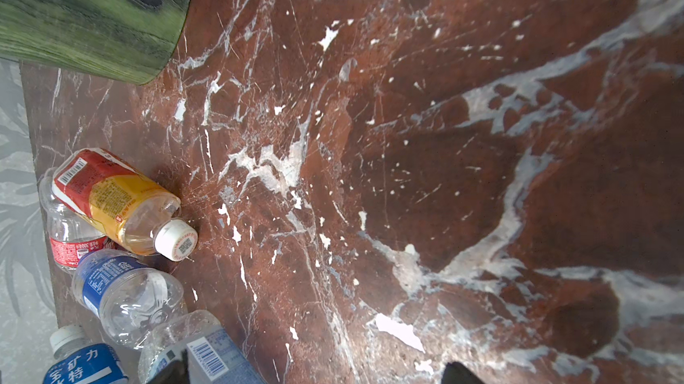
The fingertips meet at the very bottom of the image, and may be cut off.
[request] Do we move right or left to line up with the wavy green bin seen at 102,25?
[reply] left
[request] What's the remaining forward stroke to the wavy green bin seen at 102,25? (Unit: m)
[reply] about 0.182 meters
